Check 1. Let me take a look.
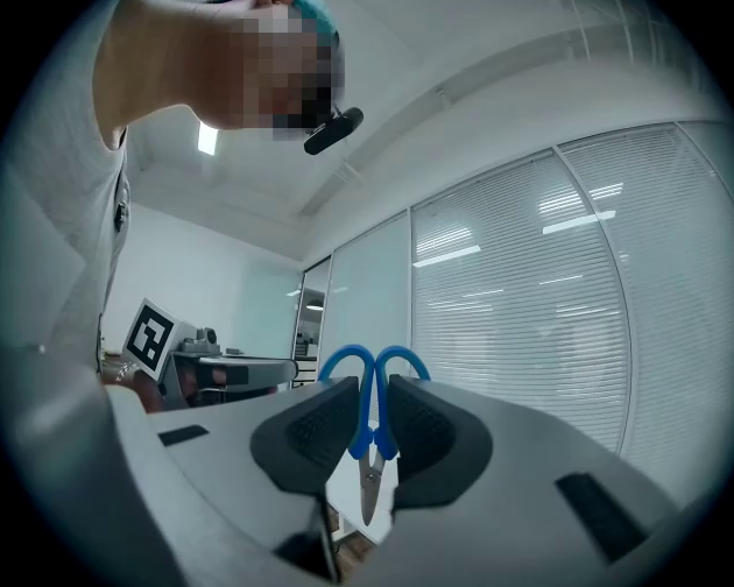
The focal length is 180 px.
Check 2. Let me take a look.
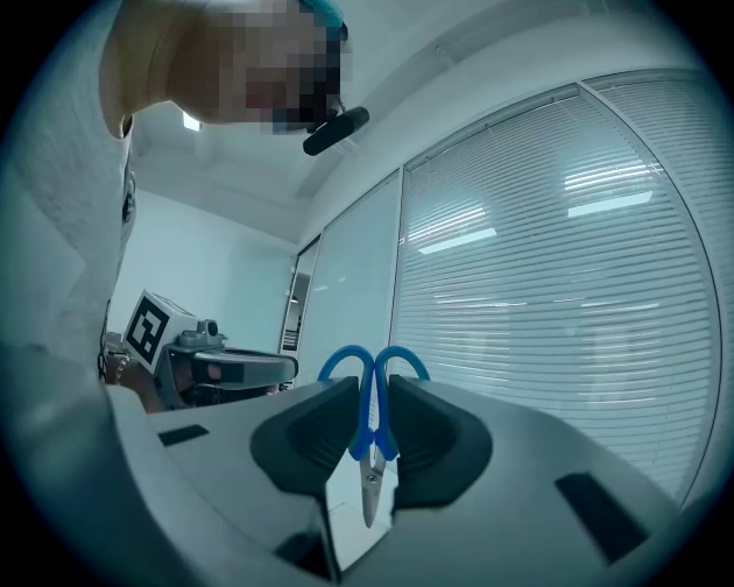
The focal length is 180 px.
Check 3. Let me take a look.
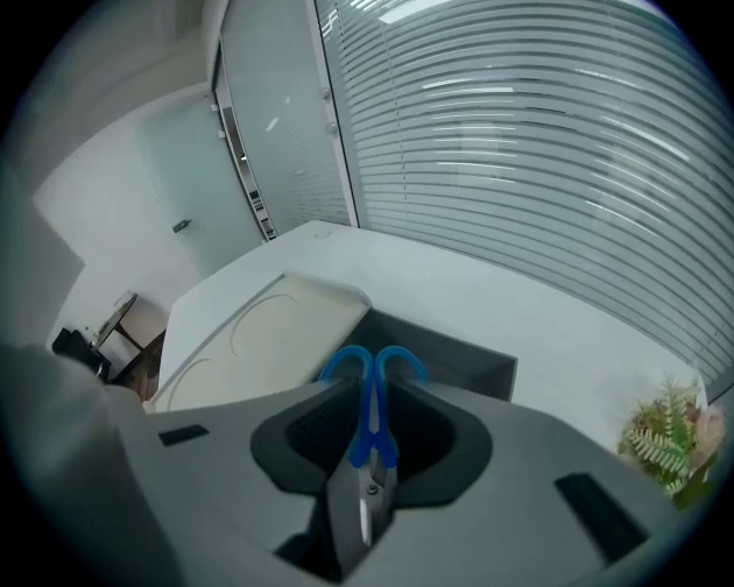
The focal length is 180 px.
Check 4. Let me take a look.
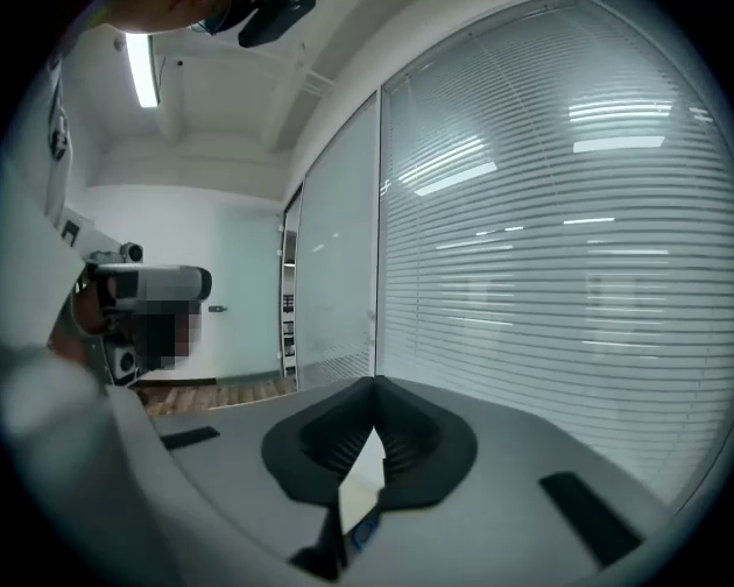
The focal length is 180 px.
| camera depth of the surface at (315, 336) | 112 centimetres |
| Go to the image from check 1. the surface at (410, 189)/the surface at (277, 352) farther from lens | The surface at (277, 352) |
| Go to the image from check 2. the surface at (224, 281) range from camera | 178 centimetres |
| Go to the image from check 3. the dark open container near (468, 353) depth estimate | 12 centimetres |
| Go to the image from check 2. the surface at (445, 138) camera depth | 72 centimetres |
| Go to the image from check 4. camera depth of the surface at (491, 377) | 34 centimetres |
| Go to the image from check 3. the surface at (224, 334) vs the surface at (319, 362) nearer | The surface at (319, 362) |
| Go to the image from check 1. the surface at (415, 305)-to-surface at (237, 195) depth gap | 95 centimetres |
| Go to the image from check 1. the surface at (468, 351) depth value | 78 centimetres |
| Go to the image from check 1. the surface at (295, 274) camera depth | 250 centimetres |
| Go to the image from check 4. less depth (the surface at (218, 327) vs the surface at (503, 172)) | The surface at (503, 172) |
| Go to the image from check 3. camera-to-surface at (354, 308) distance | 15 centimetres |
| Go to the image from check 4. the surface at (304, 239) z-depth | 133 centimetres |
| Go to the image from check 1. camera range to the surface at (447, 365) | 83 centimetres |
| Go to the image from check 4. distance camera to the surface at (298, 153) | 169 centimetres |
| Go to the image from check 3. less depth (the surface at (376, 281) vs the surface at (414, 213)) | The surface at (376, 281) |
